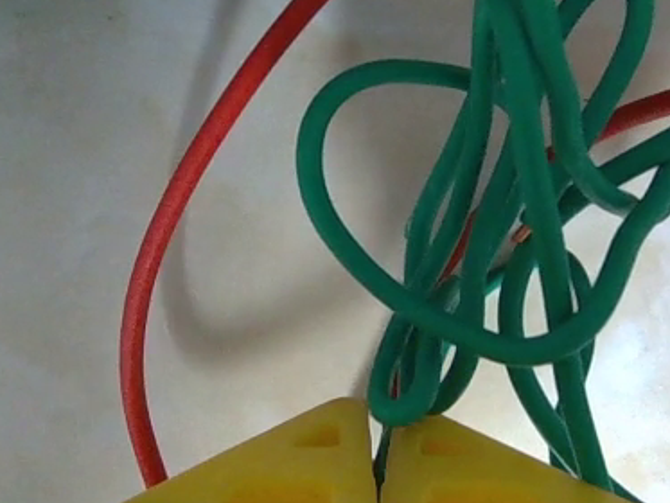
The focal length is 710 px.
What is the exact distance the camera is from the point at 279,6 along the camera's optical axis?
4.04 inches

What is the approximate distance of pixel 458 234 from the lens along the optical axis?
87mm

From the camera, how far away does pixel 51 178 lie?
10.7 cm

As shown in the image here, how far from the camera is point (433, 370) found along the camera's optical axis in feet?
0.272

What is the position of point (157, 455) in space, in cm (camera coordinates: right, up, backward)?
(-2.7, -3.1, -11.2)

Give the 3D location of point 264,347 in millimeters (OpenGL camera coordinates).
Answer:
(-11, -14, -110)

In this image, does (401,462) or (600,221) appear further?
(600,221)

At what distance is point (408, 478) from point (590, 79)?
65 mm

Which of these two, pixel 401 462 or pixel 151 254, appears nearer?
pixel 401 462

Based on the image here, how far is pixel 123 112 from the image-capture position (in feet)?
0.346

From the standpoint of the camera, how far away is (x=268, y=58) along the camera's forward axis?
0.100m

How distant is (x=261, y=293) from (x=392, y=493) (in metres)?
0.045

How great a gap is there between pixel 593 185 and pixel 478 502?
37mm

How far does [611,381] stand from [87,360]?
81 mm

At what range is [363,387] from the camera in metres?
0.111

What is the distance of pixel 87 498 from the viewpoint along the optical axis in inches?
4.51

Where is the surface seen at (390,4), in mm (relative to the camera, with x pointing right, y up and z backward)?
(8, 37, -102)

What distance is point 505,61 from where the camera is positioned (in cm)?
7.5

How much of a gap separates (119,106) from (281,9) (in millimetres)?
28

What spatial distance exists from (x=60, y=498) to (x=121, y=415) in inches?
0.64

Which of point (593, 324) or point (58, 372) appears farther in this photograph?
point (58, 372)
